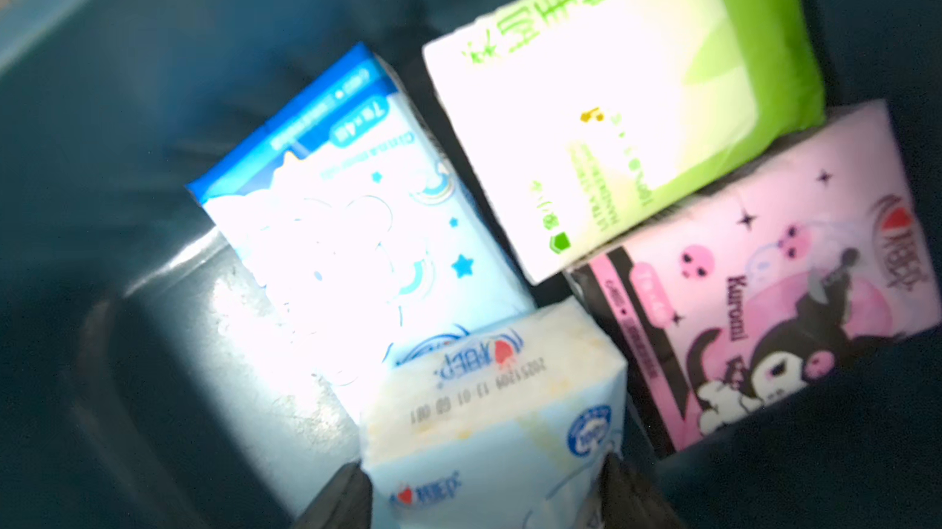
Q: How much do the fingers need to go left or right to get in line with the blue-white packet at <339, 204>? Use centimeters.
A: The lateral move that lines the hand up with the blue-white packet at <339, 204> is 3.3cm to the left.
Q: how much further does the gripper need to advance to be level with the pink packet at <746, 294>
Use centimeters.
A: Ignoring sideways offset, the pink packet at <746, 294> is ahead of the fingertips along the tool axis by 1.1cm.
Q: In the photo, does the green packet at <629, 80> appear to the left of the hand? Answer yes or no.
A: No
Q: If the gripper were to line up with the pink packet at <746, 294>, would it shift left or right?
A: Horizontally, the pink packet at <746, 294> is offset from the gripper to the right.
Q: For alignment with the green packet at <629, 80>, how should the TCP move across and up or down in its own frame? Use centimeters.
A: The alignment correction needed for the green packet at <629, 80> in the tool frame is 2.8cm to the right and 7.9cm up.
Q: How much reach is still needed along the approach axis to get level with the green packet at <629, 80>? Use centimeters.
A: Measured along the approach axis, the fingertips are short of the green packet at <629, 80> by 2.2cm.
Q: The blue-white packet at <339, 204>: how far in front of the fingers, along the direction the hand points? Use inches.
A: To be level with the blue-white packet at <339, 204>, the gripper must still advance 0.9in.
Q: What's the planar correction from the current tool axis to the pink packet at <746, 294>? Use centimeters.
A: Aligning the claw with the pink packet at <746, 294> in the gripper's frame takes 5.6cm to the right and 4.0cm up.
